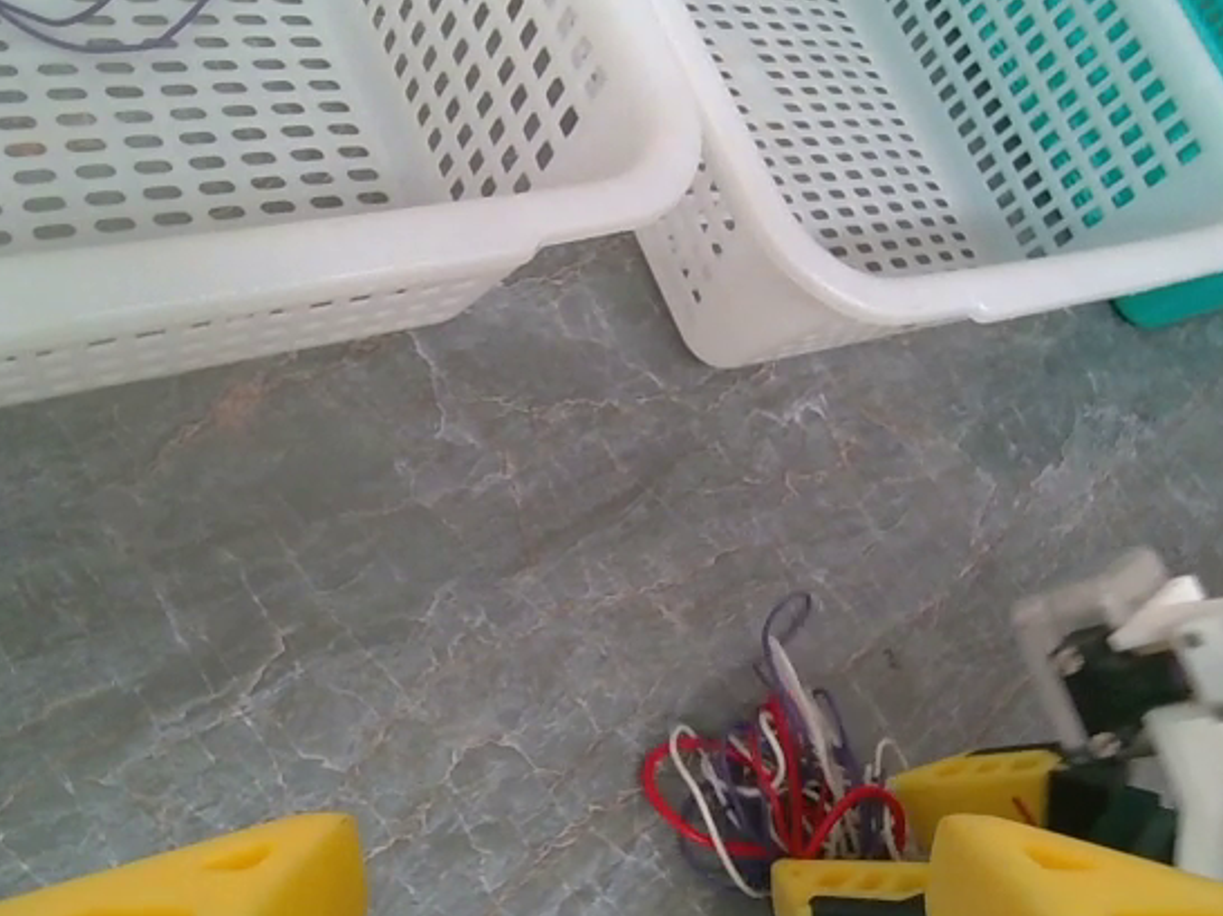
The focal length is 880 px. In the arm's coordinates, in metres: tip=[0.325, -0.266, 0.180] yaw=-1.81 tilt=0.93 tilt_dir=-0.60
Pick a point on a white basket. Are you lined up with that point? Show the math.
White basket: pixel (930, 157)
Spot straight below the gripper: (386, 885)
Gap right in the picture ≈ 0.221 m
Gap up in the picture ≈ 0.330 m
Picture right, in the arm's axes = (cos(yaw), sin(yaw)) = (cos(-1.81), sin(-1.81)) = (-0.237, -0.972)
Picture up, in the arm's axes = (-sin(yaw), cos(yaw)) = (0.972, -0.237)
Move = gap right × picture right + gap up × picture up = 0.221 × (-0.237, -0.972) + 0.330 × (0.972, -0.237) = (0.268, -0.293) m
New position = tip + move = (0.325, -0.266) + (0.268, -0.293) = (0.593, -0.559) m
Distance to move = √(0.268² + (-0.293)²) = 0.397 m
Lined up (within 0.02 m)? 0.397 ≥ 0.02, so no
